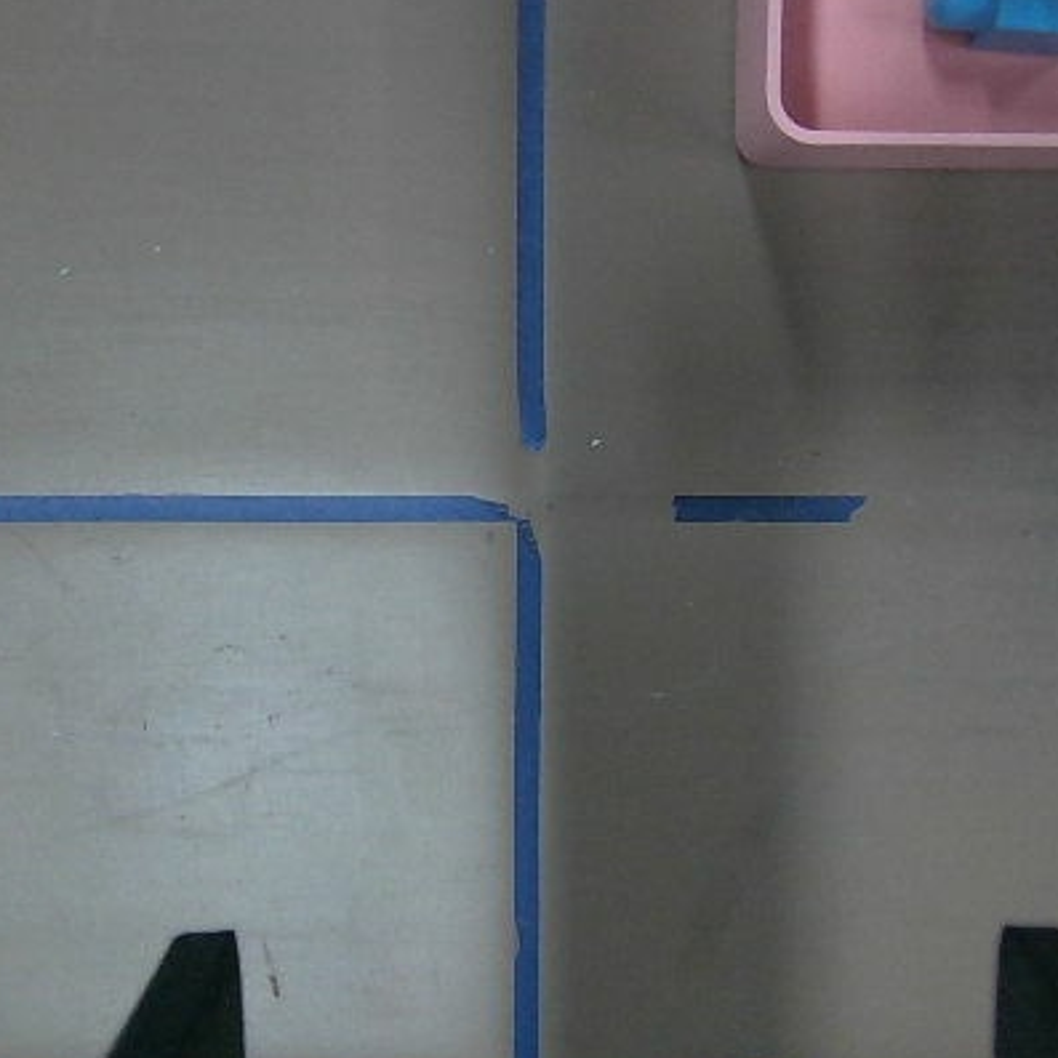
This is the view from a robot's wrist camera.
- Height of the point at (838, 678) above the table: 0.00 m.
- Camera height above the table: 0.48 m.
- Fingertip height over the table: 0.32 m.
